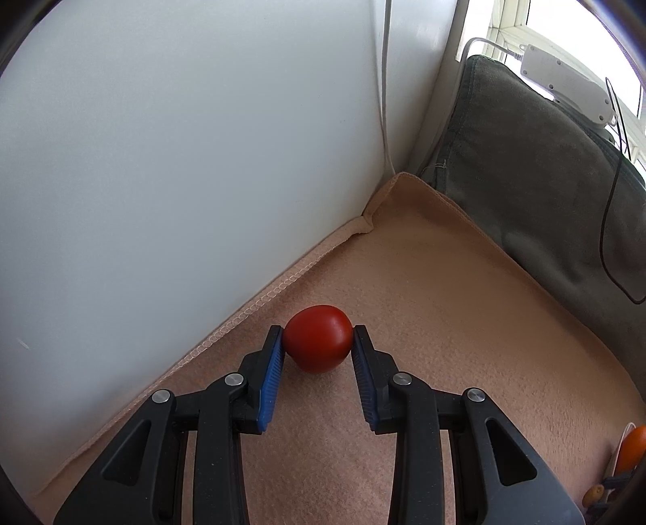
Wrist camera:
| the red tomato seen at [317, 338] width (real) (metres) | 0.031 |
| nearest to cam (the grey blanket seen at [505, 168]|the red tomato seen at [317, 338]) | red tomato |
